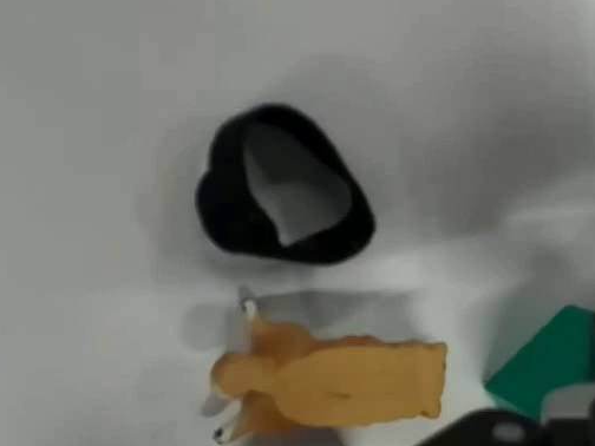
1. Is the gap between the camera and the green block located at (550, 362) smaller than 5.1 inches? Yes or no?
No.
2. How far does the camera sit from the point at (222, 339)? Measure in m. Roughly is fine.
0.18
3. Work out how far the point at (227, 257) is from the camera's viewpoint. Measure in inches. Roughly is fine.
7
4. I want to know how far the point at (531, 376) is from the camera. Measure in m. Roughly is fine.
0.19
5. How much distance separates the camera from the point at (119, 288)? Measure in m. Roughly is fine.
0.17
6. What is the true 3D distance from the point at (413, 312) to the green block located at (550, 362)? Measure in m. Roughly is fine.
0.03
